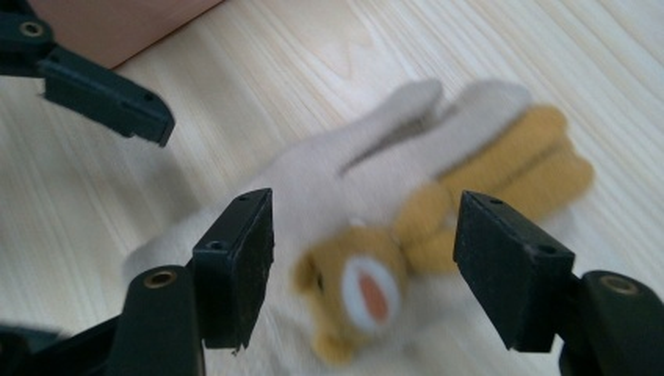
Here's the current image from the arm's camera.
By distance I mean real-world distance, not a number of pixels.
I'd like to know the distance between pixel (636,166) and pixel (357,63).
Roughly 146 millimetres
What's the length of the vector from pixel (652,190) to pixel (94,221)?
Roughly 281 millimetres
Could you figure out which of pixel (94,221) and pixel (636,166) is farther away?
Pixel (94,221)
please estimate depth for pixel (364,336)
Roughly 113 millimetres
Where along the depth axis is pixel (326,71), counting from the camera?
Roughly 191 millimetres
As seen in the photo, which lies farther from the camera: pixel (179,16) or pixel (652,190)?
Pixel (179,16)
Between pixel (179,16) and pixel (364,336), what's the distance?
Roughly 197 millimetres
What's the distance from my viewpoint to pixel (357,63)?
Roughly 190 millimetres
